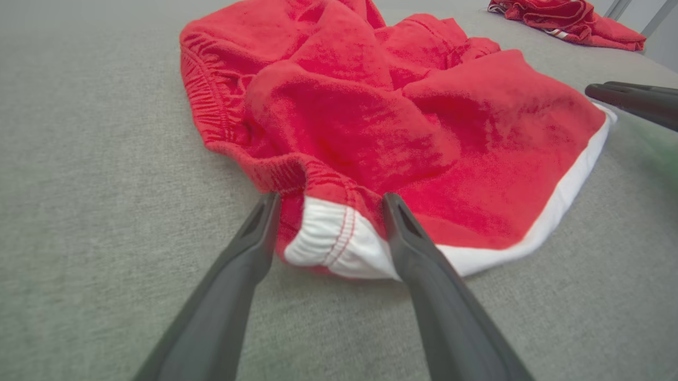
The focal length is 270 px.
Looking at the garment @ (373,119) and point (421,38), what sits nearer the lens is the garment @ (373,119).
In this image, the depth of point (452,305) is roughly 2.5 inches.
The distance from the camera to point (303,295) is 4.5 inches.
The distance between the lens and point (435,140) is 5.8 inches.
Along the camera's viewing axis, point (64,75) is 7.1 inches out.
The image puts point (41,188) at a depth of 5.0 inches.
